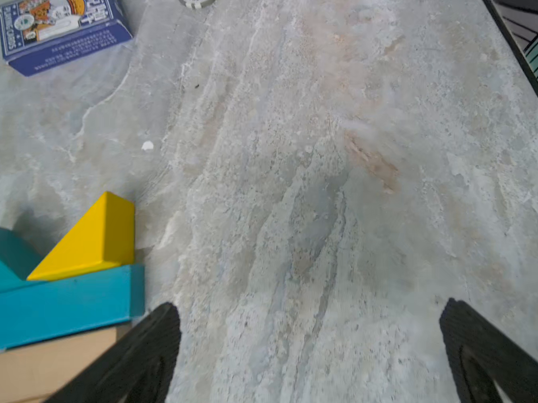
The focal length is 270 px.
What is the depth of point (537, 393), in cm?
6.1
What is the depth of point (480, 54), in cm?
25.7
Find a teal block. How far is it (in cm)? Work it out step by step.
Pixel: (49, 310)
Edge pixels: (48, 282), (60, 336)
Span in the image = √((60 - 48)² + (336 - 282)²) = 55 px
Actual span ≈ 3.0 cm
Depth = focal length · actual span / span in the image = 270 · 3.0 / 55 = 14.7 cm
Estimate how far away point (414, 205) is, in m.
0.198
